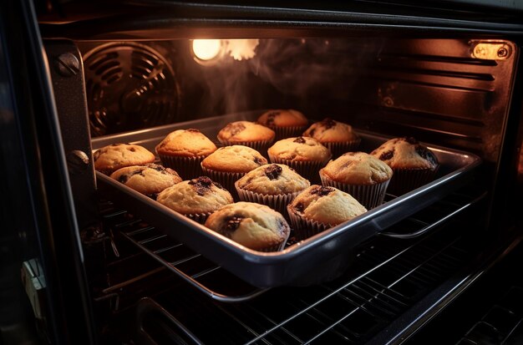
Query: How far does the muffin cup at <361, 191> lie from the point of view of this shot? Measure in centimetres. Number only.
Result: 74.4
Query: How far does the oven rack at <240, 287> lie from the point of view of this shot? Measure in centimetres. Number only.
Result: 68.3
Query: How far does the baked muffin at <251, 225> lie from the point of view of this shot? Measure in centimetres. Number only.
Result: 60.8
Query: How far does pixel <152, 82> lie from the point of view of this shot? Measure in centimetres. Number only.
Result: 80.7
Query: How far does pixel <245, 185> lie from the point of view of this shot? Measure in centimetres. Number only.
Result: 73.5
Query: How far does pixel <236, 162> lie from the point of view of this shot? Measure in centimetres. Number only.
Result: 78.4
